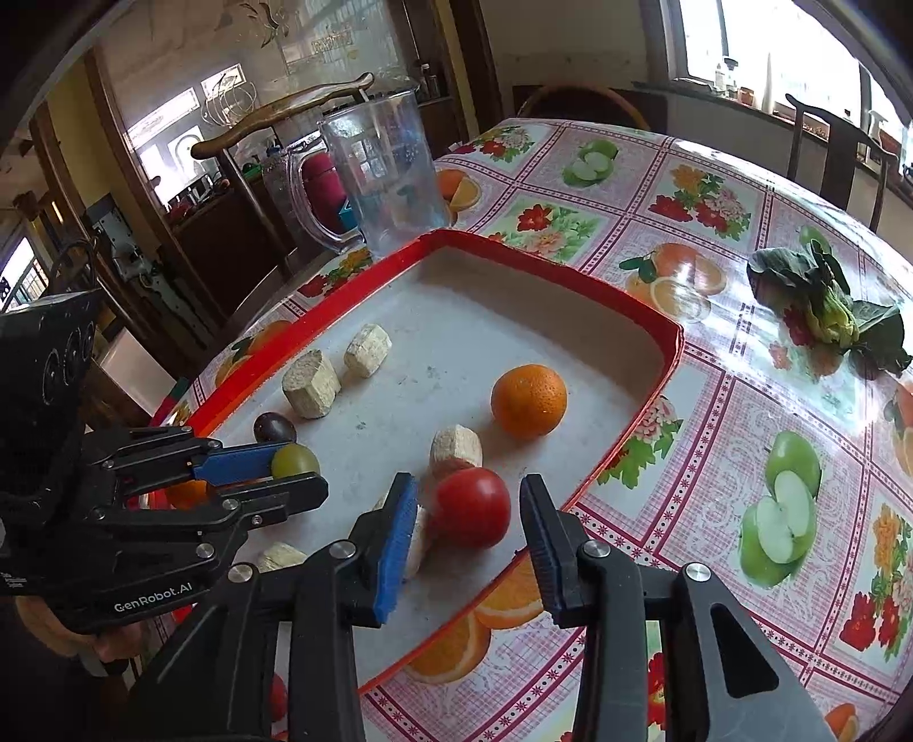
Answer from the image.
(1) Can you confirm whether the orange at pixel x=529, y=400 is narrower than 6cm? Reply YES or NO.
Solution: YES
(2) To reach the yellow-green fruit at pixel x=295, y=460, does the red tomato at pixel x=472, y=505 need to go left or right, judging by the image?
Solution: left
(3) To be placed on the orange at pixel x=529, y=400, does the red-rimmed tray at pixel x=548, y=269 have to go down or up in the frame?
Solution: down
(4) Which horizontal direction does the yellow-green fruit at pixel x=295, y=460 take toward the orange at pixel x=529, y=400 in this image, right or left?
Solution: right
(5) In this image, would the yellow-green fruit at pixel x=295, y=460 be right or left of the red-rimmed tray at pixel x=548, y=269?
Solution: left
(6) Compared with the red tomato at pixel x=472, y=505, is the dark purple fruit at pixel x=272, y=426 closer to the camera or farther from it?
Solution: farther
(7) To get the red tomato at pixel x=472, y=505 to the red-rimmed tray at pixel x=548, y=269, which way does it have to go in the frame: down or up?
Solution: up
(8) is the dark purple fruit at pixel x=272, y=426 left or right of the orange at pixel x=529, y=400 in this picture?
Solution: left
